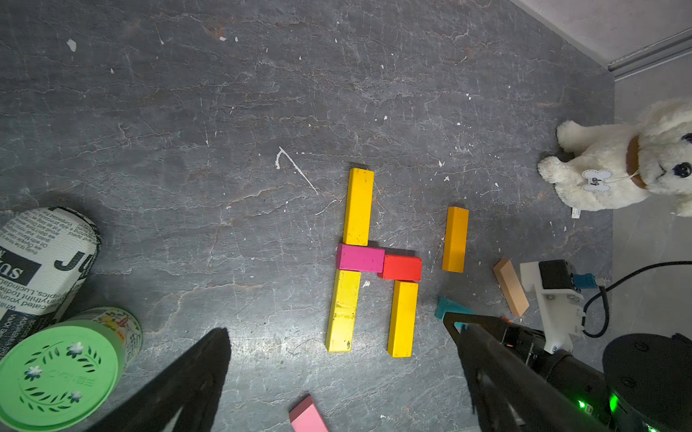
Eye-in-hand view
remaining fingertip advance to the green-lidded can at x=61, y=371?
4.3 centimeters
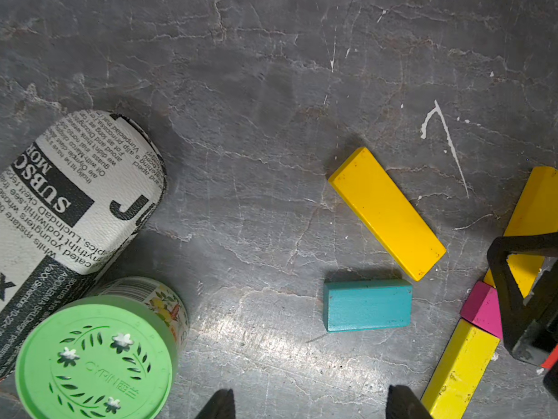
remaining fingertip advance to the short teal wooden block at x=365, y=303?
10.4 centimeters
